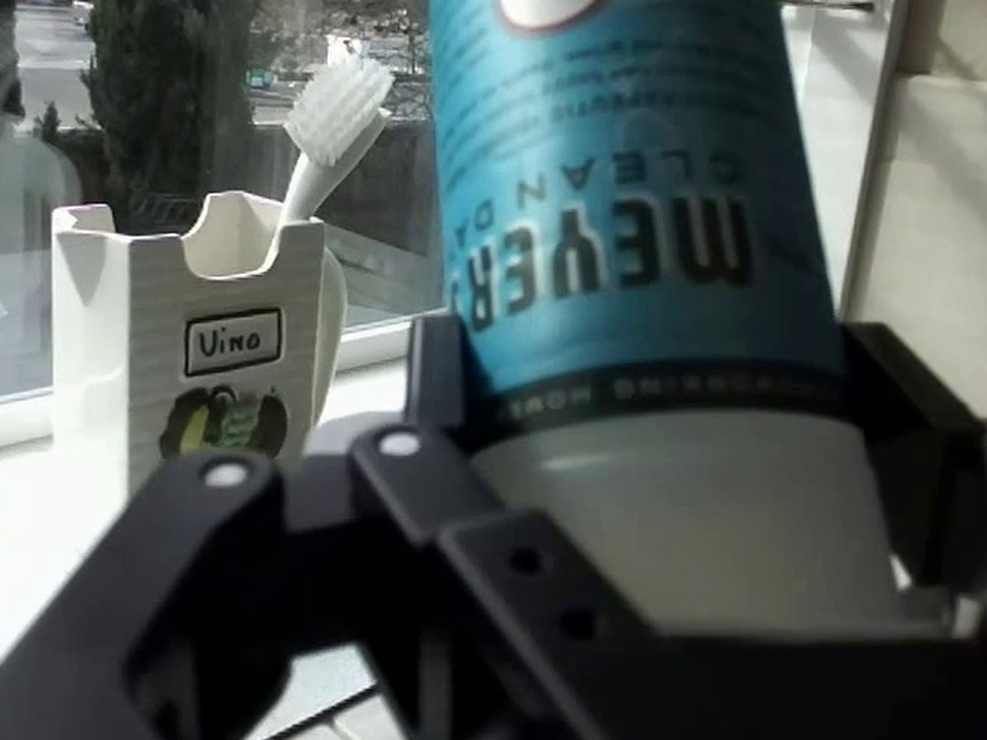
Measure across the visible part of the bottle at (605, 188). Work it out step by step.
Physical size ≈ 5.2 cm
Edge pixels: (443, 220), (803, 151)
Size in pixels = √((803 - 443)² + (220 - 151)²) = 367 px
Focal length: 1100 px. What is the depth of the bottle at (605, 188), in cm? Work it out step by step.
Depth = focal length · physical size / size in pixels = 1100 · 5.2 / 367 = 15.6 cm
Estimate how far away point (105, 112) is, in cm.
82.5
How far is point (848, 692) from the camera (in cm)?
8.9
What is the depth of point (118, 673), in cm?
8.7
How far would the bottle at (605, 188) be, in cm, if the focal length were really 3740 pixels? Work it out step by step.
Depth = focal length · physical size / size in pixels = 3740 · 5.2 / 367 = 53.0 cm
